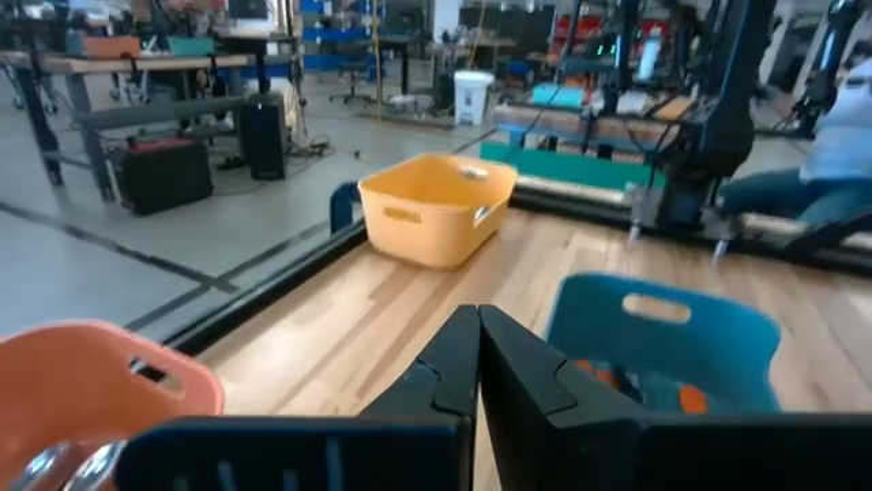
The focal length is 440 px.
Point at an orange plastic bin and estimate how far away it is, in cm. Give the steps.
Position in the image: (76, 397)
Endpoints: (70, 322), (112, 440)
Size in the image = √((112 − 70)² + (440 − 322)²) = 125 px
Physical size ≈ 7.6 cm
Depth = focal length × physical size ÷ size in the image = 440 × 7.6 ÷ 125 = 26.8 cm
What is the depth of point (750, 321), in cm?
30.4
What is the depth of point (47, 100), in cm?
306.3
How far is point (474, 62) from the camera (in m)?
5.26
